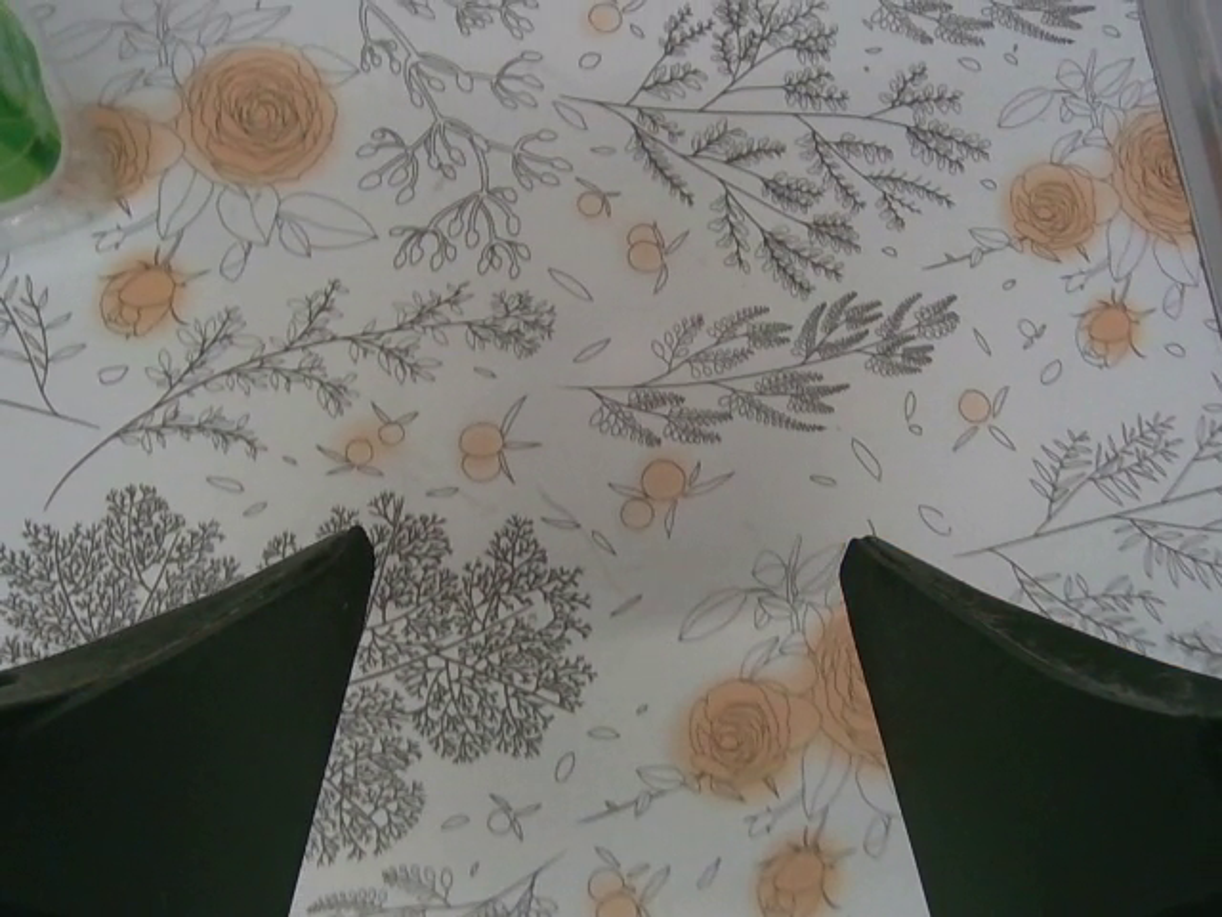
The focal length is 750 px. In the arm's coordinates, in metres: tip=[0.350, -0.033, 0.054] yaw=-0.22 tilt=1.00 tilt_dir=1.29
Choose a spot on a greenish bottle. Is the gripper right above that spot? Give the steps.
Greenish bottle: pixel (31, 138)
Going straight down, the gripper lands at: (592, 552)
Offset right in the picture ≈ -0.121 m
Offset up in the picture ≈ 0.085 m
Picture right, in the arm's axes = (cos(yaw), sin(yaw)) = (cos(-0.22), sin(-0.22)) = (0.976, -0.218)
Picture up, in the arm's axes = (-sin(yaw), cos(yaw)) = (0.218, 0.976)
Move = offset right × picture right + offset up × picture up = -0.121 × (0.976, -0.218) + 0.085 × (0.218, 0.976) = (-0.100, 0.109) m
Goal = tip + move = (0.350, -0.033) + (-0.100, 0.109) = (0.250, 0.076) m
Length of the move = √((-0.100)² + 0.109²) = 0.148 m
Lined up (within 0.02 m)? 0.148 ≥ 0.02, so no
